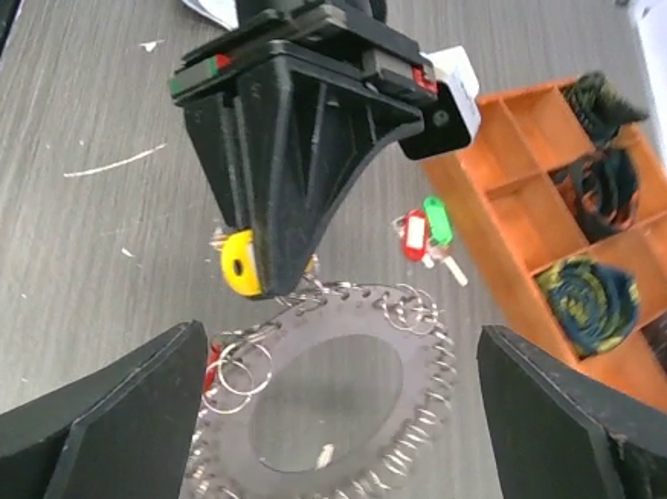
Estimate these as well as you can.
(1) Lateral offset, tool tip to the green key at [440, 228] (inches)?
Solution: Best guess: 3.3 inches to the right.
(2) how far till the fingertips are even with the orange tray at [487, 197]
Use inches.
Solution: 12.9 inches or so.
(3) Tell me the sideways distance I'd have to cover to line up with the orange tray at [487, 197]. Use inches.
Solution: That's 5.2 inches to the right.
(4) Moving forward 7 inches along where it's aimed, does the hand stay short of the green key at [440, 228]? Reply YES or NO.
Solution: YES
